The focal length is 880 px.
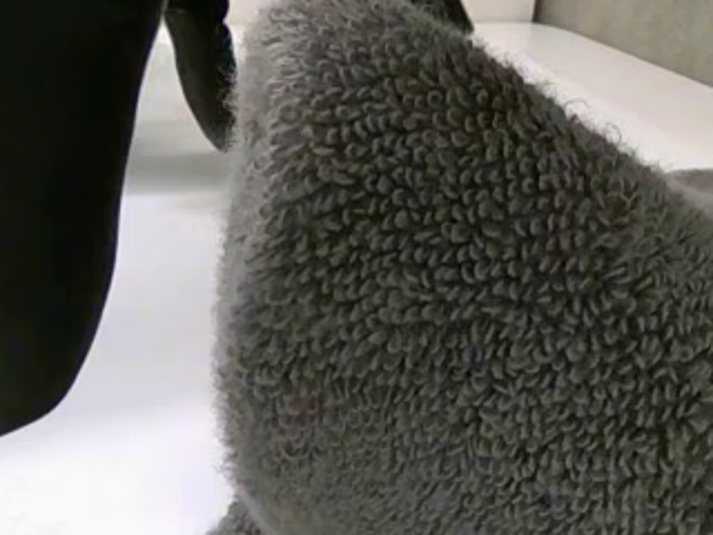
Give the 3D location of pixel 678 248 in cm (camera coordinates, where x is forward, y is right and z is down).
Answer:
(9.3, 3.5, -0.2)

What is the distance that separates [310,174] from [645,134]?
61.1cm

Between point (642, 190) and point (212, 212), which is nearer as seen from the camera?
point (642, 190)

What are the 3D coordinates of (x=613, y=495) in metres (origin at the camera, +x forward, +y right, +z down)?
(0.093, 0.028, 0.025)

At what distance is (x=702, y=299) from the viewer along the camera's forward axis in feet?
0.301

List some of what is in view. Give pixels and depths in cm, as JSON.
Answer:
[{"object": "hump", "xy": [629, 478], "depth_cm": 9.2}]

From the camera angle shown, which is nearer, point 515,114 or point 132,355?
point 515,114

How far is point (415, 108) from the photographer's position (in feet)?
0.296

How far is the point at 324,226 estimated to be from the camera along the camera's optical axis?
0.090m

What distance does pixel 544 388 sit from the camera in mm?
91

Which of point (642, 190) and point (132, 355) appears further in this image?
point (132, 355)

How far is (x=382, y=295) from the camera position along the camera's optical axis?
91 millimetres

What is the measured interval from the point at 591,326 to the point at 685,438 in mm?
17

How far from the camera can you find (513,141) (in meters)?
0.090

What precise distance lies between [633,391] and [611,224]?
1.8 centimetres

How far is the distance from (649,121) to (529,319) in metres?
0.644

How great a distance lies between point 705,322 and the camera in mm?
91

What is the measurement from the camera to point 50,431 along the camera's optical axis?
0.308m
